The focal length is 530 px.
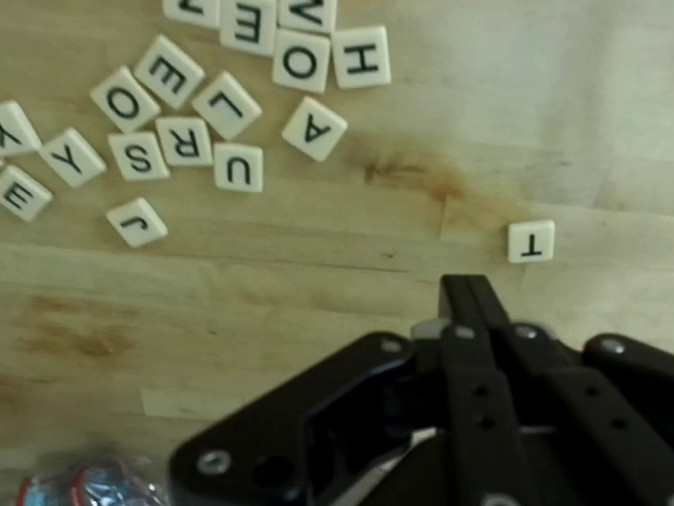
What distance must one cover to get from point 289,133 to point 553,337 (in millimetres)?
123

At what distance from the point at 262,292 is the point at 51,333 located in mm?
118

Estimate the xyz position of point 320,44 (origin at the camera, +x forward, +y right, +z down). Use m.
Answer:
(0.179, -0.005, -0.070)

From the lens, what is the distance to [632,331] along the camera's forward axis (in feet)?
0.814

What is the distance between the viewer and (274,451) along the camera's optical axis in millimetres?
89

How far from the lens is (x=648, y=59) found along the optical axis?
0.578ft

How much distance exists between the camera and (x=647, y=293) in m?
0.234

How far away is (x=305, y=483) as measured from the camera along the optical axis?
0.292 feet

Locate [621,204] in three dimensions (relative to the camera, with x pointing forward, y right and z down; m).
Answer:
(0.209, 0.116, -0.020)

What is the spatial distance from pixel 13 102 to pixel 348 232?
0.447 ft

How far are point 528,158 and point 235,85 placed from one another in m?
0.114

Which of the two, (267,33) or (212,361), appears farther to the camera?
(212,361)

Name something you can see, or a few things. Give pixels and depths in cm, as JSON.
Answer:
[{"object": "tile", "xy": [315, 129], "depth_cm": 19.9}]

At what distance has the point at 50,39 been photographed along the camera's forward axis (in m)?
0.191

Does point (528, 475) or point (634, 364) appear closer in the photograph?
point (528, 475)

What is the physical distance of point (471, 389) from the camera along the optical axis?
0.315ft

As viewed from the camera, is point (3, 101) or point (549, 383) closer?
point (549, 383)

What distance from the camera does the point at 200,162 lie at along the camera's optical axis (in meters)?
0.210
